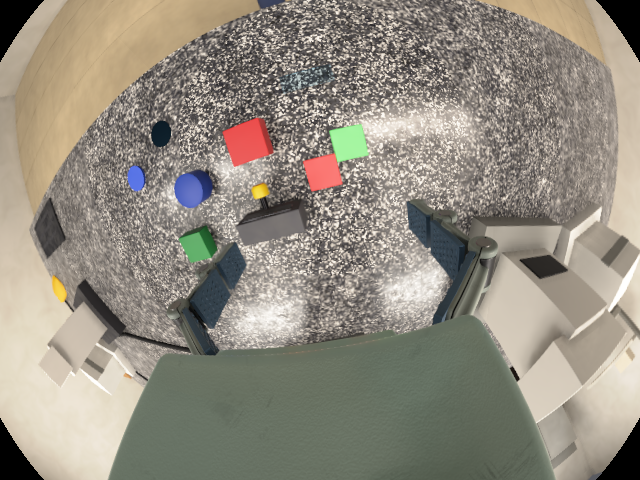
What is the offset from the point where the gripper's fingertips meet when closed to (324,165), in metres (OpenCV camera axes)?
(0.009, -0.154, 0.280)

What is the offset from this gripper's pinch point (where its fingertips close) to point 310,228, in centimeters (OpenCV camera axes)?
(-2.4, -2.3, 35.5)

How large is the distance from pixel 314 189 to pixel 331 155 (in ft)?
0.274

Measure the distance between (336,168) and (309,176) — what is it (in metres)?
0.060

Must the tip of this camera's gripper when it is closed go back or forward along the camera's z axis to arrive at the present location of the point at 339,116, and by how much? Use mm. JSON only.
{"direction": "forward", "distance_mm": 239}

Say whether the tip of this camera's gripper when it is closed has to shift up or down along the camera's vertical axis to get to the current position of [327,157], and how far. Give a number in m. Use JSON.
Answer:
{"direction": "up", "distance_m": 0.170}

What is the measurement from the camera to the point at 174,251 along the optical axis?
56.1 cm

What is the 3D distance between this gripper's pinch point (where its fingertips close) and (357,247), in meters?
0.388

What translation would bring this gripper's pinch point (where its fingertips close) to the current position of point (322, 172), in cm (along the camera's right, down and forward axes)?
(0.4, -14.0, 28.7)

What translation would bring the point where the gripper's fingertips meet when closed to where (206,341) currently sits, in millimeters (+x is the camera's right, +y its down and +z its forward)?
(-49, 47, -92)

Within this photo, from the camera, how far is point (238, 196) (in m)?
0.489

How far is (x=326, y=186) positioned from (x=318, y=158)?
64 mm

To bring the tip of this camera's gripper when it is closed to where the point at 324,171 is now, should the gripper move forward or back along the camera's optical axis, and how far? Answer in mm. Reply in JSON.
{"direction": "forward", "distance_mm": 286}

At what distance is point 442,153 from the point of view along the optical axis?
434 millimetres

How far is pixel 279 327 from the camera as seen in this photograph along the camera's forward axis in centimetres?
68.6

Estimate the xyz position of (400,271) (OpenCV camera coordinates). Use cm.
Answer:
(22.3, 8.7, 58.0)

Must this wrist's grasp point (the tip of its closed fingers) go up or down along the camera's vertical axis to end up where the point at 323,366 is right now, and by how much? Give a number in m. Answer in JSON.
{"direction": "down", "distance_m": 0.030}

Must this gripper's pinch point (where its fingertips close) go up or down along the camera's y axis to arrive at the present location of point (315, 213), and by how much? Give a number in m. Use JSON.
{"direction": "up", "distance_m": 0.057}

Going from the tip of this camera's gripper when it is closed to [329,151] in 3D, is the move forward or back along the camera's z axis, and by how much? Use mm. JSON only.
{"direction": "forward", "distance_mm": 273}

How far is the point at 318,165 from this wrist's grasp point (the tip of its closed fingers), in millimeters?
320
